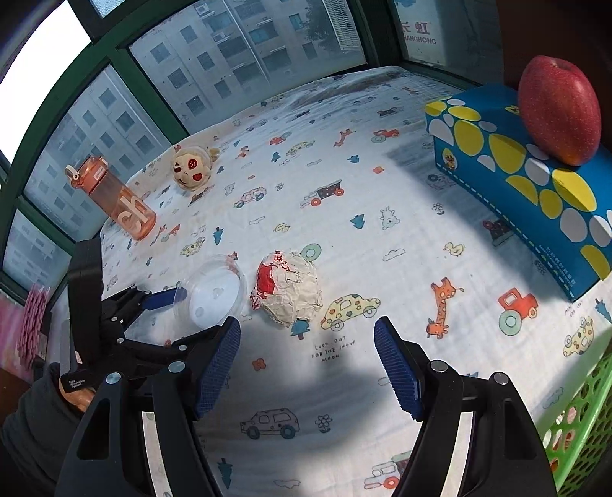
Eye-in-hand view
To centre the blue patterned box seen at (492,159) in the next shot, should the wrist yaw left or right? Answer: Right
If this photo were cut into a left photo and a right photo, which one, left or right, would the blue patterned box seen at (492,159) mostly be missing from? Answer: Left
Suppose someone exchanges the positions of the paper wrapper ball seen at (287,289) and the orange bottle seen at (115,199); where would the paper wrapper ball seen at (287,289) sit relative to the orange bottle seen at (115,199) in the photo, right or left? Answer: Left
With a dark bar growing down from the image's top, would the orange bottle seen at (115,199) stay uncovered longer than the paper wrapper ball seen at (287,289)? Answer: No
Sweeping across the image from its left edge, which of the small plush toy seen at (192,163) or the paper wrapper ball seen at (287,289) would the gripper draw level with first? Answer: The small plush toy
